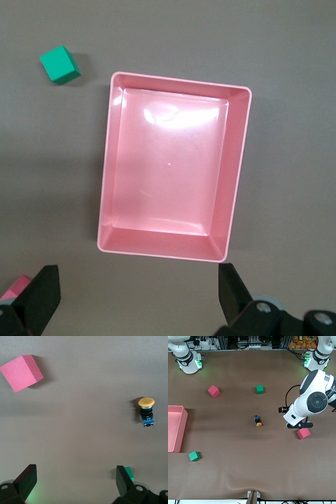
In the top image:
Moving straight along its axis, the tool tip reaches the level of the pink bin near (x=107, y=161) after 33.5 cm.
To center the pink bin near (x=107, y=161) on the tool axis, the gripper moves 7.6 cm to the left and 3.6 cm up.
